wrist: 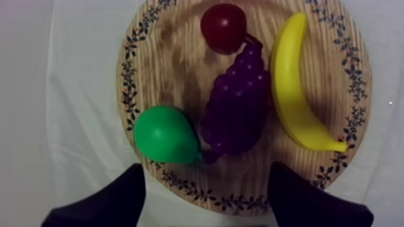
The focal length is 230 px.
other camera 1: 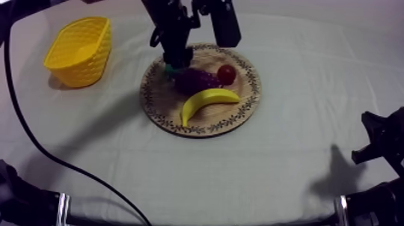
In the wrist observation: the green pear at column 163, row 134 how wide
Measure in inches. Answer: The span of the green pear at column 163, row 134 from edge to edge is 3.0 inches.
